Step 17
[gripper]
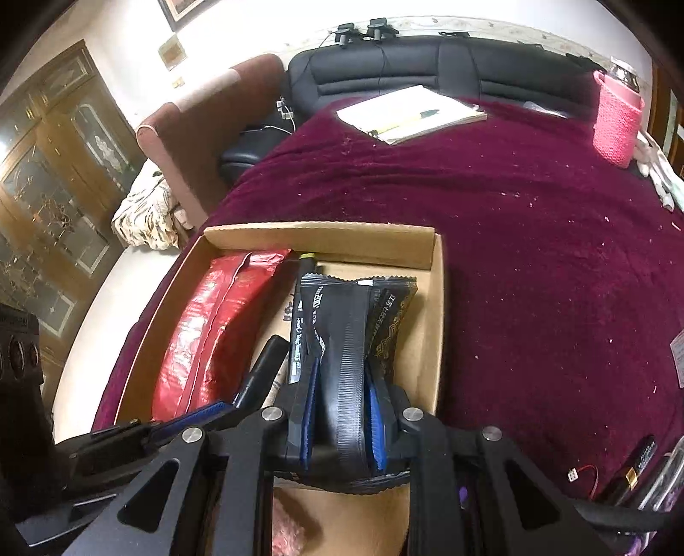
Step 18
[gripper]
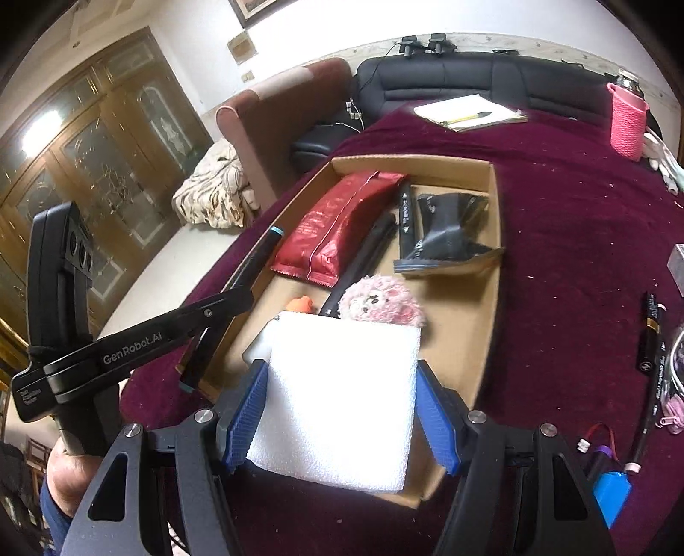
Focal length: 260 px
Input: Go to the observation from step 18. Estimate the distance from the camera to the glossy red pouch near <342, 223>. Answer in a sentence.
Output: In camera coordinates, the glossy red pouch near <342, 223> has a depth of 0.229 meters.
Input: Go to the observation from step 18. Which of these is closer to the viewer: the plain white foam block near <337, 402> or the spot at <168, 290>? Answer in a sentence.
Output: Looking at the plain white foam block near <337, 402> and the spot at <168, 290>, what sits nearer the lens is the plain white foam block near <337, 402>.
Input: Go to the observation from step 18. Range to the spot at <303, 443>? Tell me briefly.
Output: The camera depth at the spot at <303, 443> is 0.098 meters.
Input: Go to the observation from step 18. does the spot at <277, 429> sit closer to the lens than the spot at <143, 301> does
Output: yes
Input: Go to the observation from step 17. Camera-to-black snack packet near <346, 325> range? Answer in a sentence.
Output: Looking through the camera, the black snack packet near <346, 325> is about 0.115 meters away.
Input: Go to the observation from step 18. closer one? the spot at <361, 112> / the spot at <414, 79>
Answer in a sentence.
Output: The spot at <361, 112> and the spot at <414, 79> differ in depth, and the closer of them is the spot at <414, 79>.
